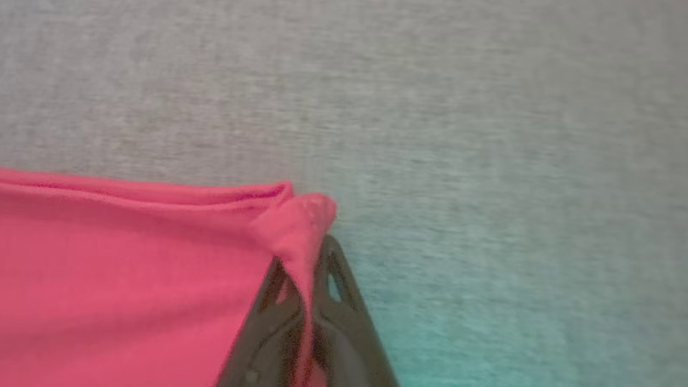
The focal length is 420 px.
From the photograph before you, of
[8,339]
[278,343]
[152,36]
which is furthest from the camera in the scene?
[152,36]

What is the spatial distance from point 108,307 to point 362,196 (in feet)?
0.230

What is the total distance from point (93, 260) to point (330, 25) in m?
0.095

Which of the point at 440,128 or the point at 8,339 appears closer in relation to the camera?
the point at 8,339

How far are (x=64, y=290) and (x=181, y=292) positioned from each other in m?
0.030

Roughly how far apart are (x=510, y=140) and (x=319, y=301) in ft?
0.252

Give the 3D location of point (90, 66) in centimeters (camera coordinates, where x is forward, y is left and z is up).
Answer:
(11.7, 7.4, 3.7)

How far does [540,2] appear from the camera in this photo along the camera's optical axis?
14.4 centimetres

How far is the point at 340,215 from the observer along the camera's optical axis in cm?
11.1

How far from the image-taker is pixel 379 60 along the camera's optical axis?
0.129 m

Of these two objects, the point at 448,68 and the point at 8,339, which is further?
the point at 448,68

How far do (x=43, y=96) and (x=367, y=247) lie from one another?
0.330ft

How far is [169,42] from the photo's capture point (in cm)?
12.3

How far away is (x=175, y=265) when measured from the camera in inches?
4.01

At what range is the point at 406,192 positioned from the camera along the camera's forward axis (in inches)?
4.54

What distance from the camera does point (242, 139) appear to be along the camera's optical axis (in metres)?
0.115

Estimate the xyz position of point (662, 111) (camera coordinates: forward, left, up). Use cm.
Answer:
(13.4, -9.5, 2.4)

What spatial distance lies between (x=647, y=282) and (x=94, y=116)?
0.510 feet

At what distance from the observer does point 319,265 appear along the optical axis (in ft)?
0.296

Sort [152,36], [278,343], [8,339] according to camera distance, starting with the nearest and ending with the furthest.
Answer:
[278,343], [8,339], [152,36]

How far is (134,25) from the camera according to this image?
0.406ft

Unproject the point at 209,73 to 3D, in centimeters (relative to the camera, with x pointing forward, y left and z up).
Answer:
(12.1, 3.9, 3.5)

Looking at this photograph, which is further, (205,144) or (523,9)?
(523,9)
